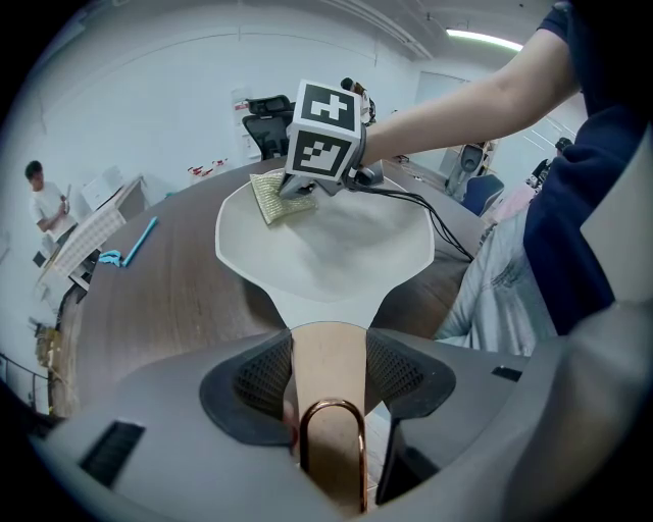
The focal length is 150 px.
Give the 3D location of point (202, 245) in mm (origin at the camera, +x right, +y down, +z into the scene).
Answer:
(-267, -25, 272)

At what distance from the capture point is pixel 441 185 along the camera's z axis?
2323 mm

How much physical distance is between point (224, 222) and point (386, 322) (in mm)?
264

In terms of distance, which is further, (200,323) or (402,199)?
(402,199)

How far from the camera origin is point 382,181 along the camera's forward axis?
22.2 centimetres

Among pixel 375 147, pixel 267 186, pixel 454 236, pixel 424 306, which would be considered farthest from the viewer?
pixel 454 236

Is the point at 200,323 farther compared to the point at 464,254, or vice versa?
the point at 464,254

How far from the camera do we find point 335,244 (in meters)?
0.28

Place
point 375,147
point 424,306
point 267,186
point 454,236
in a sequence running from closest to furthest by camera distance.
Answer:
point 375,147 < point 424,306 < point 267,186 < point 454,236

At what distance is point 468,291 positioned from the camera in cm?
21.7

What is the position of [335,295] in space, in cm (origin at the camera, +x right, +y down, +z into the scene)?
(0.9, 5.5, 21.9)

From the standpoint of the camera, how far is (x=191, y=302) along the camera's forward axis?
19.6 cm

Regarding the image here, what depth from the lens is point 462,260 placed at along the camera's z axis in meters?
0.28

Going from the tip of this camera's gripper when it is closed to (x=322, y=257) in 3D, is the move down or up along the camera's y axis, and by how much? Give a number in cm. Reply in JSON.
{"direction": "up", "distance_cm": 5.3}

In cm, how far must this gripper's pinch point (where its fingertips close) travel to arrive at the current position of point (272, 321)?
12.3

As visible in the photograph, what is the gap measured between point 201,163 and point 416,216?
259.4 cm

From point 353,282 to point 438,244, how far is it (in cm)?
23.9

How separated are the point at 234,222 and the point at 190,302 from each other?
0.15 m

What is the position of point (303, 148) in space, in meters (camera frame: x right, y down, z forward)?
(-0.025, -0.106, 0.131)

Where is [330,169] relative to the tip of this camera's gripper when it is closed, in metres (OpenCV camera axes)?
(-0.007, -0.152, 0.050)

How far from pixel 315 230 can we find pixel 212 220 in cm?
26.5

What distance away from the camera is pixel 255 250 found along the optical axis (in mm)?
232

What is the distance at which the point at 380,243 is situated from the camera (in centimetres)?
27.0

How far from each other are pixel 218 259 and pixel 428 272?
39.1 cm

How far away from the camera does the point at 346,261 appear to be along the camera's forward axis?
25.6cm

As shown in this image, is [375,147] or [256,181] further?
[256,181]

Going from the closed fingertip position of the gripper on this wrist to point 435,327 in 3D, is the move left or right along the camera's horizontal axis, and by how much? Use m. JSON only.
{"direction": "right", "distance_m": 0.152}
